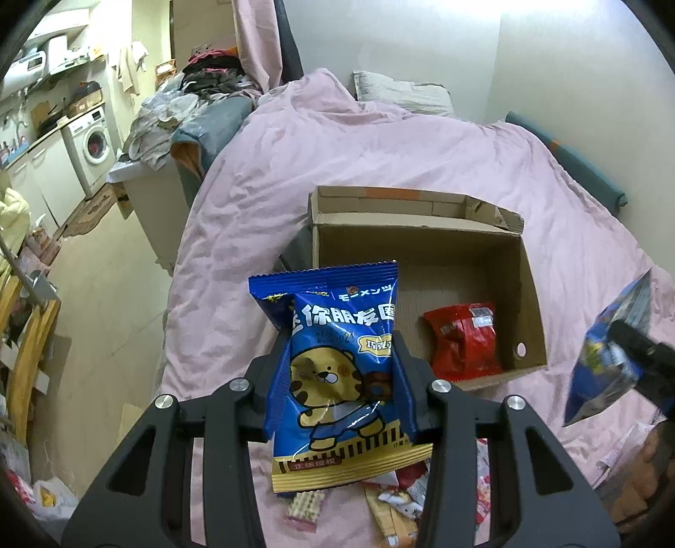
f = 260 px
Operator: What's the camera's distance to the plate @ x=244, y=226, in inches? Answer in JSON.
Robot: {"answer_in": null}
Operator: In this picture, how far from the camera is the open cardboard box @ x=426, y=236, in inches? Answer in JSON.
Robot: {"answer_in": 11.7}
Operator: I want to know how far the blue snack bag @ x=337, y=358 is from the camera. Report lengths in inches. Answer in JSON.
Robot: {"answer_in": 3.9}
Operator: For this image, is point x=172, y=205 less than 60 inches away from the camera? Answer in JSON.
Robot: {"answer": true}
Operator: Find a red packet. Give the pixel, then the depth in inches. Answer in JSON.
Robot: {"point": [462, 337], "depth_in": 11.5}
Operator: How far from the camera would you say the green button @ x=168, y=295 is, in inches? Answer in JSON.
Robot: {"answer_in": null}
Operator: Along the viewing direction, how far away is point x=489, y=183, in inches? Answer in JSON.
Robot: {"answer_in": 25.7}
